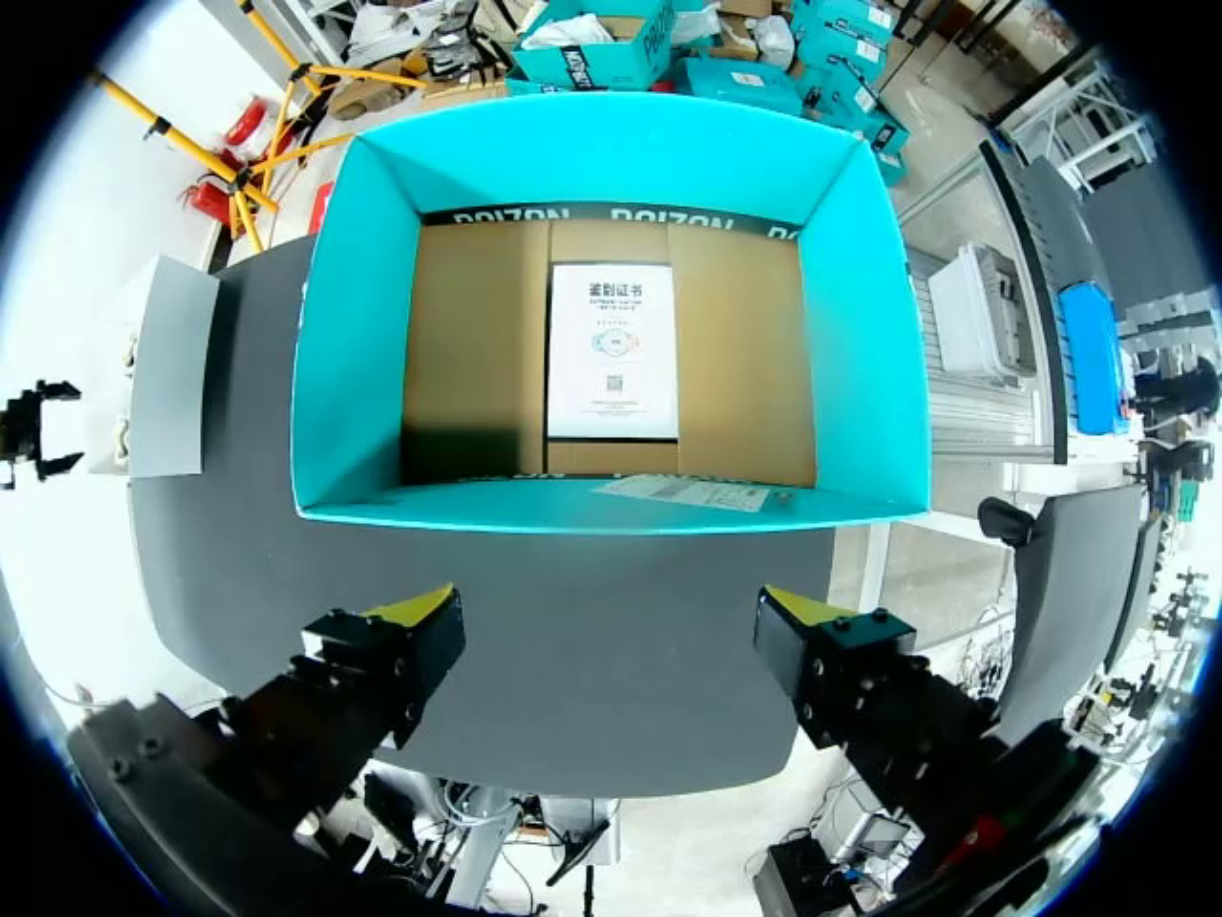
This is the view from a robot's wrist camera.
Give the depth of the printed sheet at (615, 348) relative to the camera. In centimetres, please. 35 centimetres
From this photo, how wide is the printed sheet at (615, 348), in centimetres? 11 centimetres
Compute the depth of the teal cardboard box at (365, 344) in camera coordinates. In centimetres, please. 27 centimetres
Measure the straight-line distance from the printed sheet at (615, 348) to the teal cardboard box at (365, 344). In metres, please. 0.21 metres
